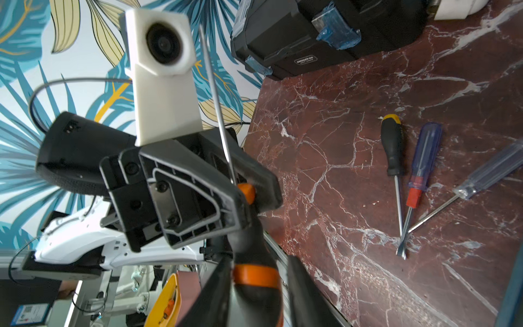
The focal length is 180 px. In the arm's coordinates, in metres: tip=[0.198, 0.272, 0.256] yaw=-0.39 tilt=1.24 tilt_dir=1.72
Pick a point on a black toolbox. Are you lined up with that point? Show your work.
Black toolbox: pixel (274, 38)
Where the gripper would land, going straight down: (429, 266)
Error right in the image ≈ -0.074 m
Error up in the image ≈ 0.376 m
Image right, in the arm's axes = (cos(yaw), sin(yaw)) = (cos(-0.39), sin(-0.39)) = (0.925, -0.380)
Image up, in the arm's axes = (-sin(yaw), cos(yaw)) = (0.380, 0.925)
Move = error right × image right + error up × image up = -0.074 × (0.925, -0.380) + 0.376 × (0.380, 0.925) = (0.074, 0.376) m
Target = tip + move = (0.198, 0.272) + (0.074, 0.376) = (0.272, 0.648) m
Length of the move = √(0.074² + 0.376²) = 0.383 m
Lined up (within 0.02 m)? 0.383 ≥ 0.02, so no
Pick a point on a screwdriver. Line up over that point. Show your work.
Screwdriver: pixel (427, 147)
Where the gripper would land, going straight down: (429, 266)
Error right in the image ≈ 0.047 m
Error up in the image ≈ 0.125 m
Image right, in the arm's axes = (cos(yaw), sin(yaw)) = (cos(-0.39), sin(-0.39)) = (0.925, -0.380)
Image up, in the arm's axes = (-sin(yaw), cos(yaw)) = (0.380, 0.925)
Move = error right × image right + error up × image up = 0.047 × (0.925, -0.380) + 0.125 × (0.380, 0.925) = (0.091, 0.098) m
Target = tip + move = (0.198, 0.272) + (0.091, 0.098) = (0.289, 0.370) m
Length of the move = √(0.091² + 0.098²) = 0.134 m
Lined up to begin with (within 0.02 m)? 0.134 ≥ 0.02, so no
